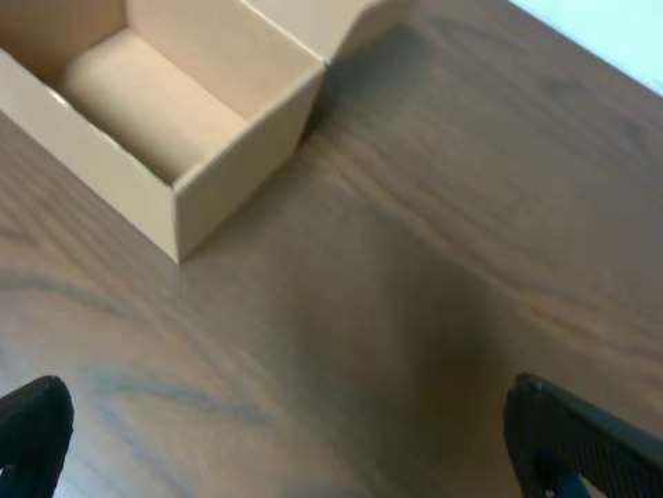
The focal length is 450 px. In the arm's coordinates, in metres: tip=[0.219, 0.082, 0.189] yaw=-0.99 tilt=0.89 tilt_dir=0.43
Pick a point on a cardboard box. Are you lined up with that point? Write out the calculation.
Cardboard box: pixel (159, 89)
Spot straight below the gripper: (223, 445)
Offset right in the picture ≈ -0.070 m
Offset up in the picture ≈ 0.270 m
Picture right, in the arm's axes = (cos(yaw), sin(yaw)) = (cos(-0.99), sin(-0.99)) = (0.549, -0.836)
Picture up, in the arm's axes = (-sin(yaw), cos(yaw)) = (0.836, 0.549)
Move = offset right × picture right + offset up × picture up = -0.070 × (0.549, -0.836) + 0.270 × (0.836, 0.549) = (0.187, 0.207) m
New position = tip + move = (0.219, 0.082) + (0.187, 0.207) = (0.406, 0.289) m
Distance to move = √(0.187² + 0.207²) = 0.279 m
Lined up (within 0.02 m)? 0.279 ≥ 0.02, so no
